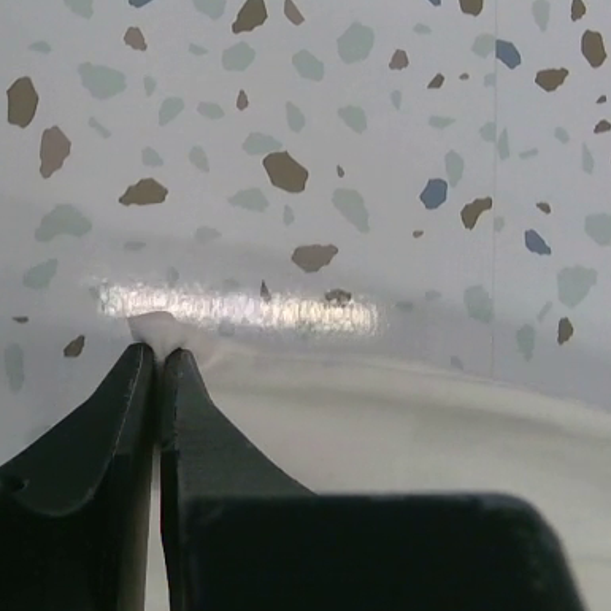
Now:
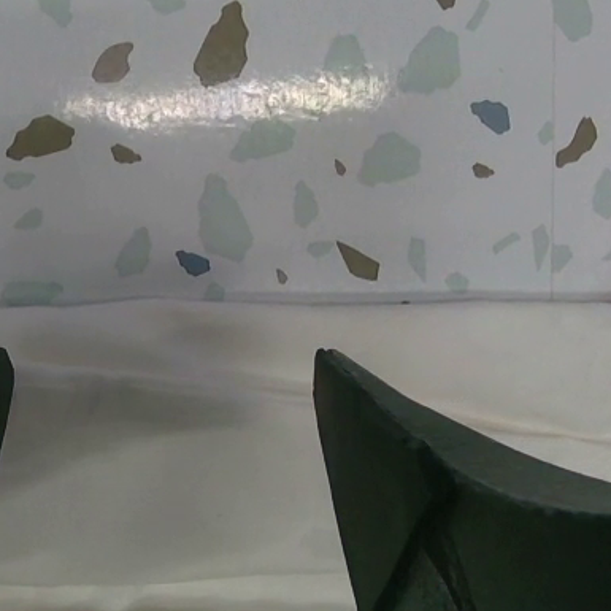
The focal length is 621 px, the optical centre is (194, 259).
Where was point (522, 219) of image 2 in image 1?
hidden
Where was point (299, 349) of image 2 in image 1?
out of view
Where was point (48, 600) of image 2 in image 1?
out of view
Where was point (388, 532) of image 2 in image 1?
on the gripper
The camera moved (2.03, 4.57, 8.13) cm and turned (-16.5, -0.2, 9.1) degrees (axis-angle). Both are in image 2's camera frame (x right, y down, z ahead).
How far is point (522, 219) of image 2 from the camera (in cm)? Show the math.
Match in image 1: hidden, so can't triangulate
Estimated depth ≈ 20.8 cm
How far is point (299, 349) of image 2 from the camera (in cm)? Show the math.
Match in image 1: out of view, so can't triangulate
Estimated depth ≈ 19.9 cm
